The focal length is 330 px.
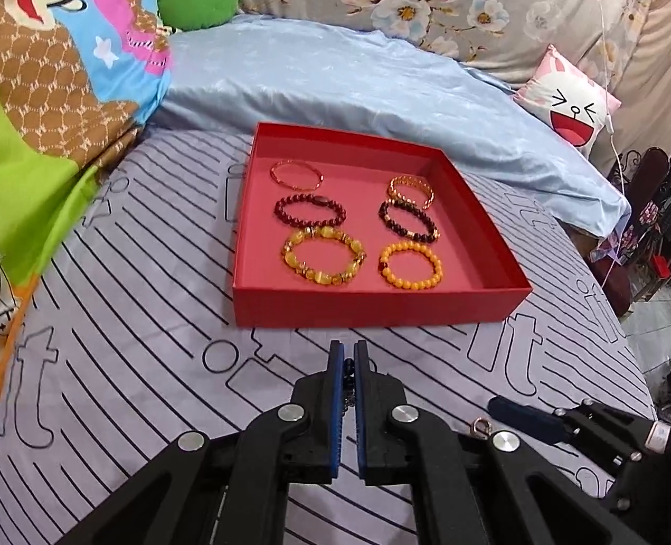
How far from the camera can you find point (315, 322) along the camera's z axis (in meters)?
0.23

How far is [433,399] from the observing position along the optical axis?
0.720 feet

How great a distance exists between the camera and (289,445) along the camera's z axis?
73 mm

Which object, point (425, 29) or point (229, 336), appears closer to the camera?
point (229, 336)

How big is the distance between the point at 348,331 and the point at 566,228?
26.43 inches

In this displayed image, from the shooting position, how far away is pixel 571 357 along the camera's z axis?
26.6 centimetres

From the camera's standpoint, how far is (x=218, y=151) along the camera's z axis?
14.47 inches

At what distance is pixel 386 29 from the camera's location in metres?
0.98

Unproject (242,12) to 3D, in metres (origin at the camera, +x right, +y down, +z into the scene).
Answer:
(-0.355, -0.945, 0.871)

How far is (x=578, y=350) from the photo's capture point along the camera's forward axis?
0.27 meters

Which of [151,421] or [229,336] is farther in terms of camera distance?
[229,336]

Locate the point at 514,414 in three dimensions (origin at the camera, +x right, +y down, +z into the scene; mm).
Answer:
(110, 89, 165)

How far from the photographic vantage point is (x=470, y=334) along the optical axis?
0.26 meters

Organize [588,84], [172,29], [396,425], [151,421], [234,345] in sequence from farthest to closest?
[588,84]
[172,29]
[234,345]
[151,421]
[396,425]

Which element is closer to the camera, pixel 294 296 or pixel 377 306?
pixel 294 296

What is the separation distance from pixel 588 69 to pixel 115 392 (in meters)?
1.63

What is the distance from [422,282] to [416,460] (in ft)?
0.75

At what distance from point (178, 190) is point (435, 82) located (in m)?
0.78

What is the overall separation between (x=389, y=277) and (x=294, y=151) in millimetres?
202

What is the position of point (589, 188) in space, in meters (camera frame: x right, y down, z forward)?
(0.632, -0.207, 0.605)

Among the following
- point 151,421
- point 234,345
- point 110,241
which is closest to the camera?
point 151,421

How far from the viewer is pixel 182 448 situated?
0.214 feet

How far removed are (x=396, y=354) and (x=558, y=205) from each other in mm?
608
